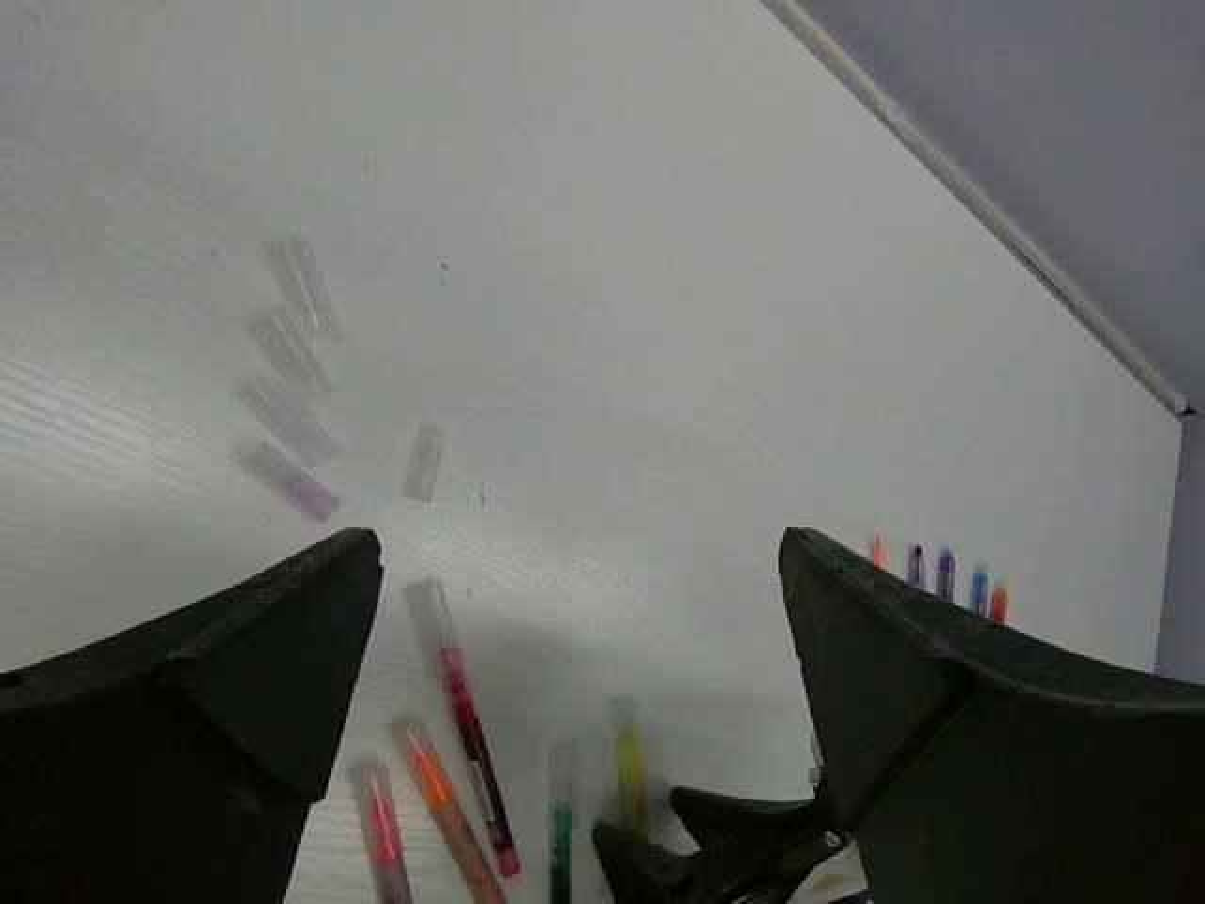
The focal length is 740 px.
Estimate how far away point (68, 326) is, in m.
0.258
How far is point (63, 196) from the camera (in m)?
0.259
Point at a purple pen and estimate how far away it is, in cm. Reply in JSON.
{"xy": [947, 556], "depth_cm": 52.8}
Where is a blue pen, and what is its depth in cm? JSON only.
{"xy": [981, 573], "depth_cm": 55.1}
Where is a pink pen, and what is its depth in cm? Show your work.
Pixel: (424, 594)
Endpoints: (421, 582), (519, 867)
Size in pixels = √((519 - 421)² + (867 - 582)²) = 301 px
Real size ≈ 13.9 cm
Depth = focal length · real size / size in pixels = 740 · 13.9 / 301 = 34.2 cm
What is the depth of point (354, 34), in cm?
32.0
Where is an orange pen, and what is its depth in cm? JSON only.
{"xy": [411, 739], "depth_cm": 31.5}
